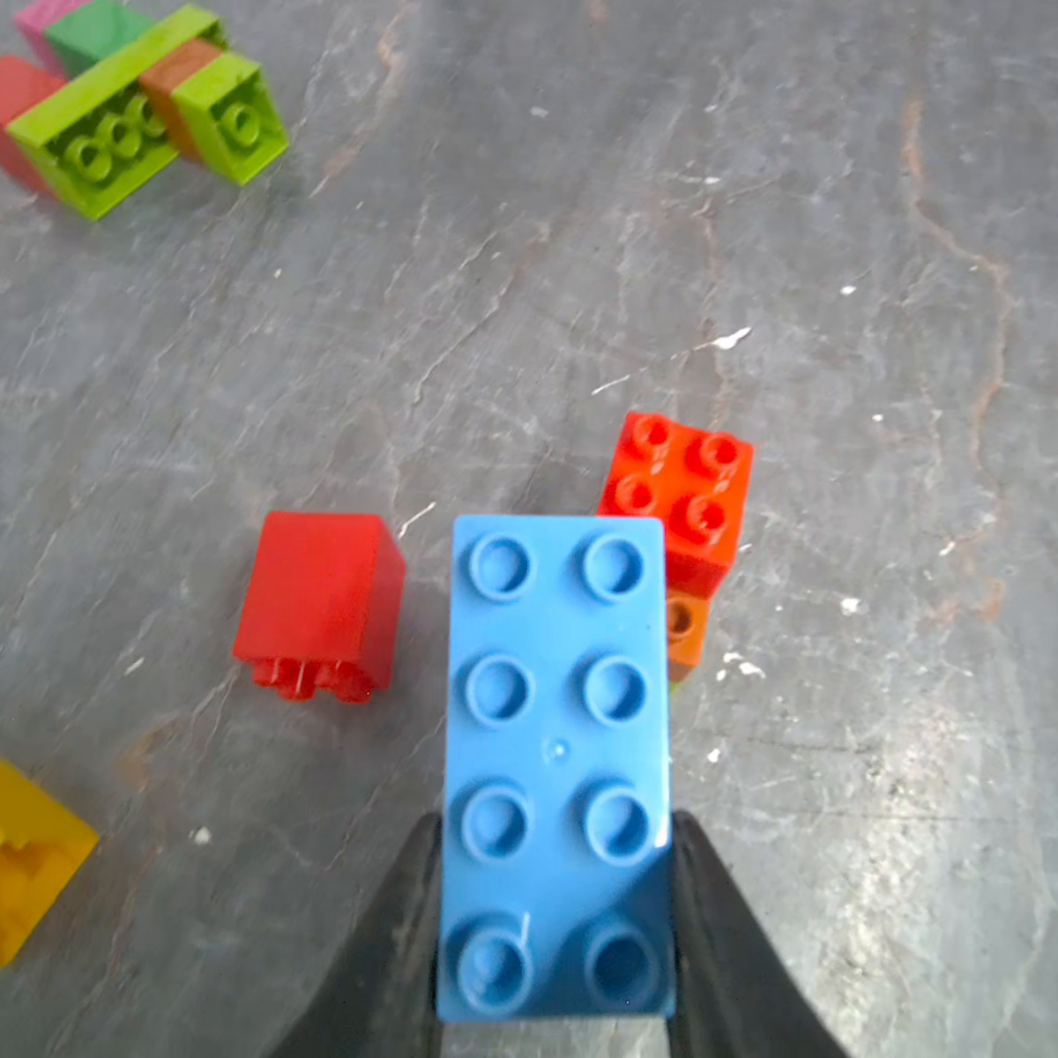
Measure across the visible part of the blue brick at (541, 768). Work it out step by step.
Physical size ≈ 3.0 cm
Edges: (446, 768), (668, 768)
Size in the image = 668 - 446 = 222 px
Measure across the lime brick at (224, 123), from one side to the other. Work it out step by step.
Physical size ≈ 3.6 cm
Edges: (193, 139), (270, 101)
Size in the image = sqrt((270 - 193)^2 + (139 - 101)^2) = 86 px
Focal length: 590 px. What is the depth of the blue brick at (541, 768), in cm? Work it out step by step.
Depth = focal length * physical size / size in the image = 590 * 3.0 / 222 = 8.0 cm
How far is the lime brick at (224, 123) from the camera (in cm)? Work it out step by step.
Depth = focal length * physical size / size in the image = 590 * 3.6 / 86 = 24.7 cm
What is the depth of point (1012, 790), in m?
0.164
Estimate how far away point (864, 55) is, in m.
0.302
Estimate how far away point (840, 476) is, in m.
0.204
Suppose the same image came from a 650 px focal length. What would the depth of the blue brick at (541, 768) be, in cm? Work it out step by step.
Depth = focal length * physical size / size in the image = 650 * 3.0 / 222 = 8.8 cm
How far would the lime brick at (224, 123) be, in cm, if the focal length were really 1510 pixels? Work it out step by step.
Depth = focal length * physical size / size in the image = 1510 * 3.6 / 86 = 63.2 cm
